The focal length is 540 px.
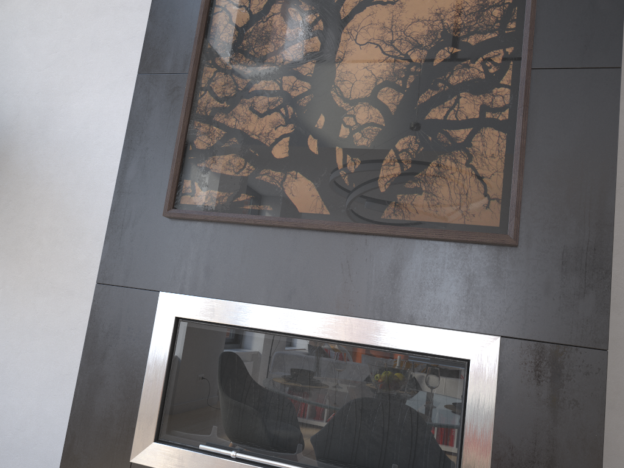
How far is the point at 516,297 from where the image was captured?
4.55 ft

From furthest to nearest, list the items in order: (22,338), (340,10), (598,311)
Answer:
1. (22,338)
2. (340,10)
3. (598,311)

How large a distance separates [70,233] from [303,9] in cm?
131

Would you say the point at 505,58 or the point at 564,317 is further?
the point at 505,58

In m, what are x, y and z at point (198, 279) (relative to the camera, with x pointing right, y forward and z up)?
(-0.35, 1.66, -0.14)

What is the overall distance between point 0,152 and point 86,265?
2.43ft

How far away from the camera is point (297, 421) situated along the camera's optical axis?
150 centimetres

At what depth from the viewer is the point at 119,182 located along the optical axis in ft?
5.96

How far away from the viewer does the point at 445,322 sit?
1425mm

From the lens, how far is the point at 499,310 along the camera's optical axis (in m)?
1.39

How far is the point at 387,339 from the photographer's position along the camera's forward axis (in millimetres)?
1456

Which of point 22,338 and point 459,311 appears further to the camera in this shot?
point 22,338

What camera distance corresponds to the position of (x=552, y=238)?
139 cm

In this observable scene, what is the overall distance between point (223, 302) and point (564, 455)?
0.98 meters

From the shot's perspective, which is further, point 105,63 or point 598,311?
point 105,63

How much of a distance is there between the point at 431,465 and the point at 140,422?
0.86 metres

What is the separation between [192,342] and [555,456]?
1027 mm

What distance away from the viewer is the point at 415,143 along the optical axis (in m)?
1.52

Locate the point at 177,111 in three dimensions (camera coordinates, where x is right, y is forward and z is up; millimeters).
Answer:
(-448, 1801, 409)

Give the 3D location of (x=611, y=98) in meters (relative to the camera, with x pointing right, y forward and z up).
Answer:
(0.78, 1.41, 0.35)

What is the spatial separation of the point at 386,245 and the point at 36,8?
212 cm

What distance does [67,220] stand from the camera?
2.25 metres

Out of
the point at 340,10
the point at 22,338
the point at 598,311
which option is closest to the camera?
the point at 598,311
